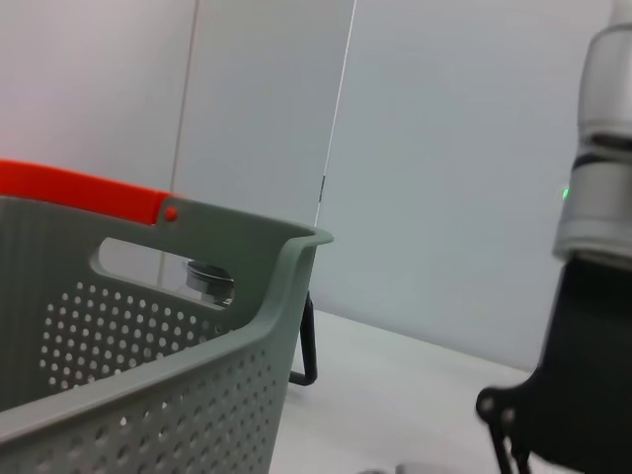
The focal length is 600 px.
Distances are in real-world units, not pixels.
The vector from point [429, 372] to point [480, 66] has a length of 42.6 cm.
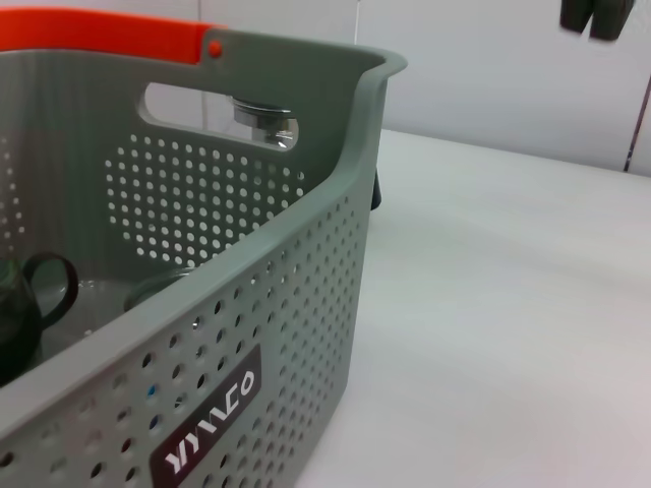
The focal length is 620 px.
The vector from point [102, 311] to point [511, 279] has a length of 32.0 cm.
